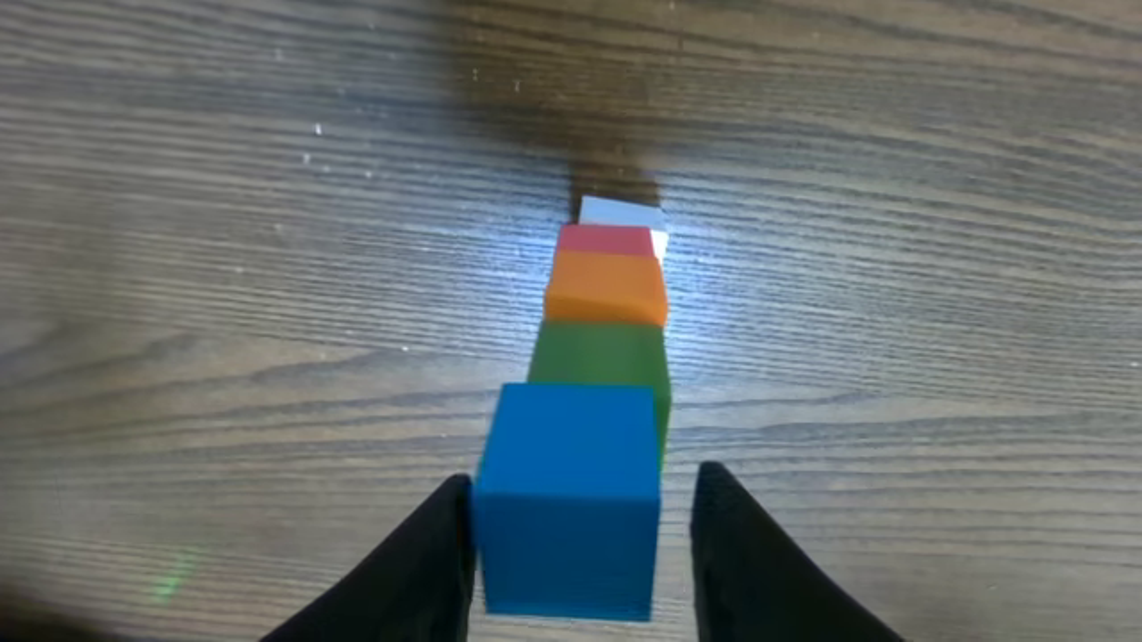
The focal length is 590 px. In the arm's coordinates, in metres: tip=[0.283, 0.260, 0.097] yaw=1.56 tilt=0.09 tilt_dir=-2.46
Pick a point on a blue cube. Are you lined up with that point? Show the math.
Blue cube: pixel (570, 500)
Where the gripper would land: (570, 506)
Gap right in the picture ≈ 0.001 m
Gap up in the picture ≈ 0.015 m
Picture right, in the arm's axes = (cos(yaw), sin(yaw)) = (cos(1.56), sin(1.56)) = (0.011, 1.000)
Picture up, in the arm's axes = (-sin(yaw), cos(yaw)) = (-1.000, 0.011)
Move = gap right × picture right + gap up × picture up = 0.001 × (0.011, 1.000) + 0.015 × (-1.000, 0.011) = (-0.015, 0.001) m
New position = tip + move = (0.283, 0.260) + (-0.015, 0.001) = (0.268, 0.261) m
Distance to move = √((-0.015)² + 0.001²) = 0.015 m
Lined up (within 0.02 m)? 0.015 < 0.02, so yes
